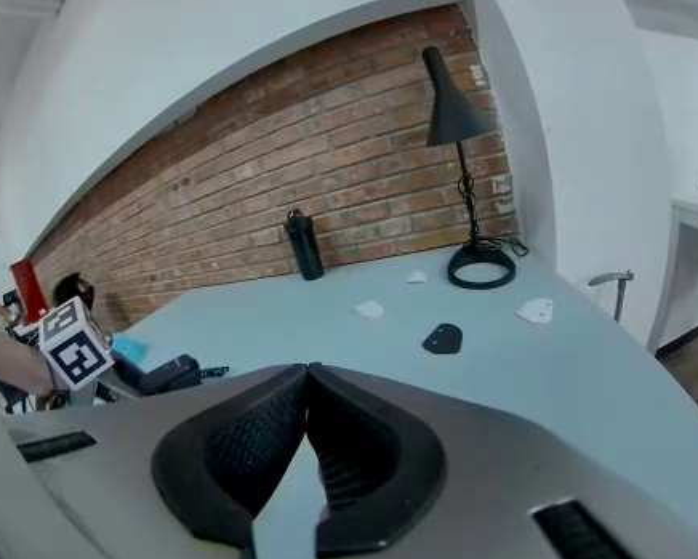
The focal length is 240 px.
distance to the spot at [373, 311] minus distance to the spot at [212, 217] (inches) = -12.1
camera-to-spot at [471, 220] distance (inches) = 22.2
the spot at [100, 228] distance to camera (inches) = 37.1
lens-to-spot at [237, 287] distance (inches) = 32.1
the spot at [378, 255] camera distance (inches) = 29.4
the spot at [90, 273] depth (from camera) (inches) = 44.4
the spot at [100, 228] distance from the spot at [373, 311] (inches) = 62.4
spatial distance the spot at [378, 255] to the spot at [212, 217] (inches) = 24.4
